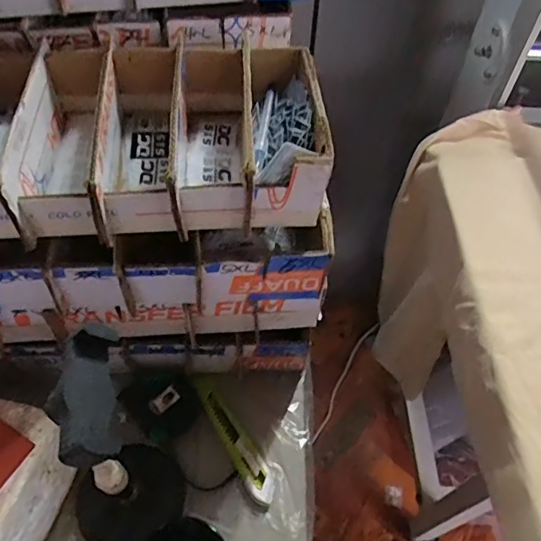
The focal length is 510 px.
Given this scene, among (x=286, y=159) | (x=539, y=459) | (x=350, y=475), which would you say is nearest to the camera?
(x=286, y=159)

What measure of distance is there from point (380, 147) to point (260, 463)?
84.5cm

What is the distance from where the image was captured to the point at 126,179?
457 millimetres

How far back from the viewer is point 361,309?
155.6 centimetres

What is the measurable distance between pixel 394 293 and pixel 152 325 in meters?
0.44

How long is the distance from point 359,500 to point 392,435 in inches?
7.52

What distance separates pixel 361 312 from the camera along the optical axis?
5.114 ft

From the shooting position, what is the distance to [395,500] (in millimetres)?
1292

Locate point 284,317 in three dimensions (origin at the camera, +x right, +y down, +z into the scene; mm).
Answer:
(15, 51, 553)

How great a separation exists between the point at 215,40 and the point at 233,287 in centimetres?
25.1

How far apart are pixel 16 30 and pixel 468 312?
0.53 metres

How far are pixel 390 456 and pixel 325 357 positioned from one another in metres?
0.36

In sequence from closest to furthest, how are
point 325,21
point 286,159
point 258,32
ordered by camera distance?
point 286,159
point 258,32
point 325,21

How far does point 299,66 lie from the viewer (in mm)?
473

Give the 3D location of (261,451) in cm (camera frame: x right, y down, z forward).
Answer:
(-1.0, 20.2, 56.9)

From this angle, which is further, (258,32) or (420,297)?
(420,297)

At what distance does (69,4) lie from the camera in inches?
18.16

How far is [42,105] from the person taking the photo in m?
0.45

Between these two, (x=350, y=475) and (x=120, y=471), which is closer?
(x=120, y=471)

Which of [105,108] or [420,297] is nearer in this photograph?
[105,108]

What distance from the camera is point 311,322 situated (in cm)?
56.6

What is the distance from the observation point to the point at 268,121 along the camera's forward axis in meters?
0.45

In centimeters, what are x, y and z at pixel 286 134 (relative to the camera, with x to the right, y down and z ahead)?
(1.3, -11.3, 42.4)
